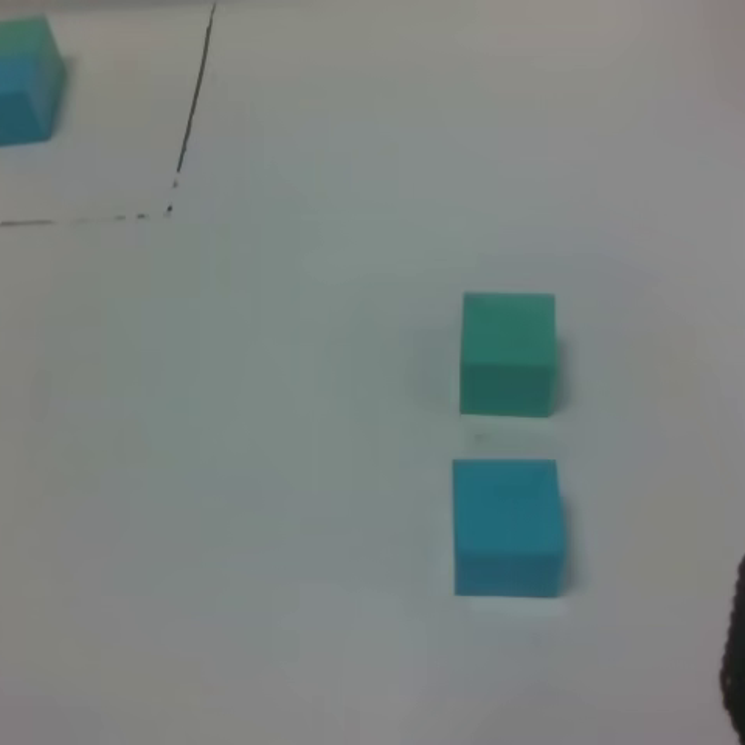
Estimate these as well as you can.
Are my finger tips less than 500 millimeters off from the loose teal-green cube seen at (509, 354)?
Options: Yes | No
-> Yes
